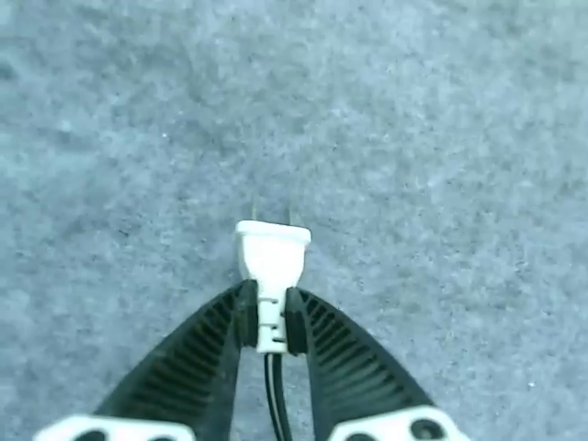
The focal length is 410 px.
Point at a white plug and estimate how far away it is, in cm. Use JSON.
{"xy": [272, 248], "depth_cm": 13.0}
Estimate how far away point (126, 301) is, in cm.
13.9
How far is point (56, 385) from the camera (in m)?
0.137
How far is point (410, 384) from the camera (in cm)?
8.7
